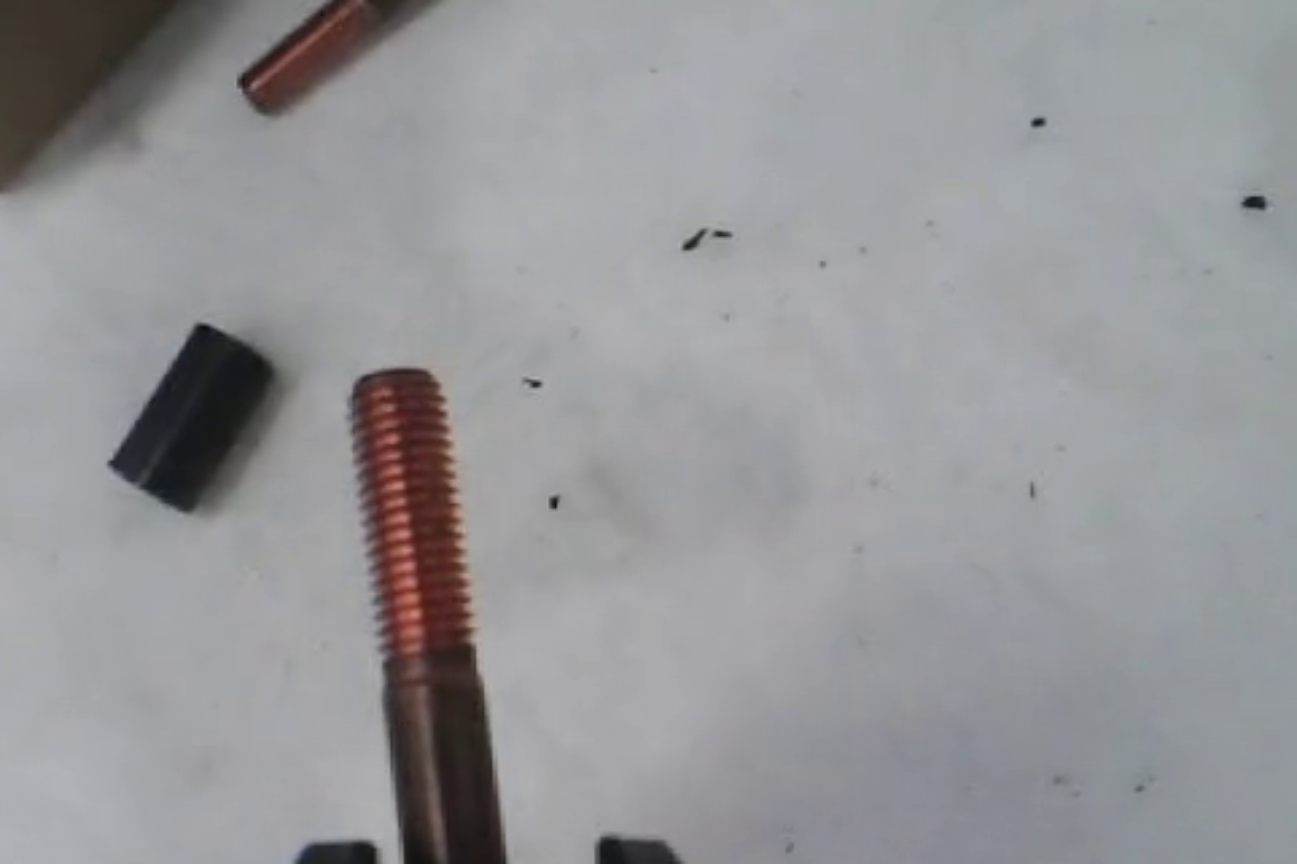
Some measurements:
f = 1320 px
grip width for the spare sleeve at [192, 413]	18 mm.
farther item, the bolt at [421, 577] vs the spare sleeve at [192, 413]	The spare sleeve.
the white cloth at [953, 523] depth estimate	259 mm.
the spare sleeve at [192, 413] maximum length	33 mm.
